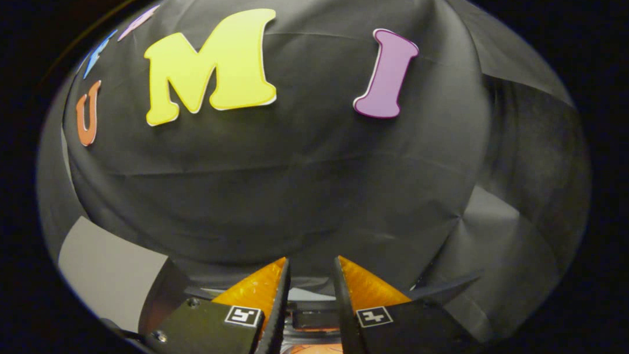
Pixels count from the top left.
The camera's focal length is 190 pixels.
> Tell me the distance from the camera to pixel <252, 83>.
31.3 centimetres
> How far is pixel <468, 156> from pixel <364, 181>?
33.5 centimetres
> For the log: distance between pixel <165, 139> and pixel <252, 83>?
28.0 centimetres
